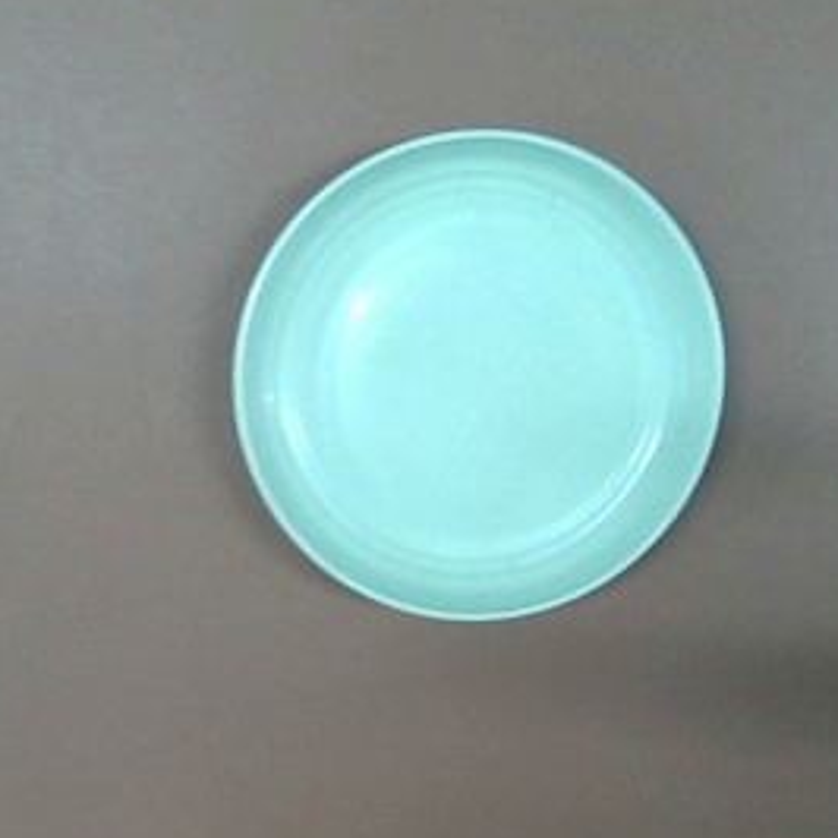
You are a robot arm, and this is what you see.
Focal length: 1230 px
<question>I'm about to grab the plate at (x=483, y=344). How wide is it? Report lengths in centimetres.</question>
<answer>20.0</answer>
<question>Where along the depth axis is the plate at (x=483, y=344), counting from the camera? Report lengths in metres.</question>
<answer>0.515</answer>
